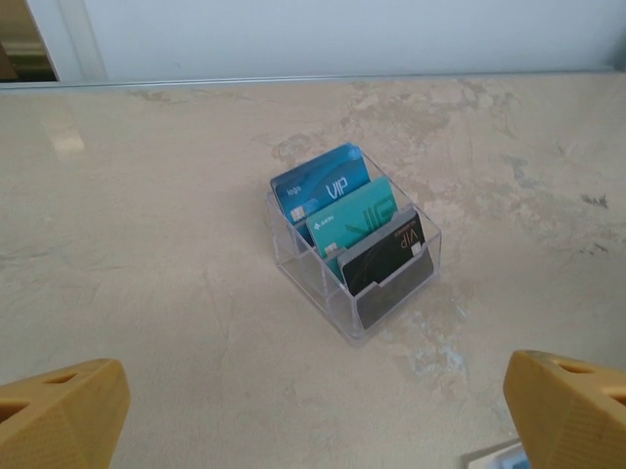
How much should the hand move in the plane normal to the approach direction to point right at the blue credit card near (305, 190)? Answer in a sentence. Aligning the claw with the blue credit card near (305, 190) in gripper coordinates takes 0.005 meters left and 0.028 meters down.
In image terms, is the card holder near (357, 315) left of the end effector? Nope.
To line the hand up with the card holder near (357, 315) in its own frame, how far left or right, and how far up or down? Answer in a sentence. In the gripper frame, pointing the fingers straight at the card holder near (357, 315) calls for a shift of 0.032 meters right and 0.097 meters down.
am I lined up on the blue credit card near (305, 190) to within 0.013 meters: Nope.
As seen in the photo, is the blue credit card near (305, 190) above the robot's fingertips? Yep.
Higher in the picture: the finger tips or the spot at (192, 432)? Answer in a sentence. In the picture, the finger tips appear higher than the spot at (192, 432).
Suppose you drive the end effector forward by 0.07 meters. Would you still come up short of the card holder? Yep.
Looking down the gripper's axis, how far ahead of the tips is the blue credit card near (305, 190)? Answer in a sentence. The fingertips would draw level with the blue credit card near (305, 190) after a forward move of 0.208 meters.
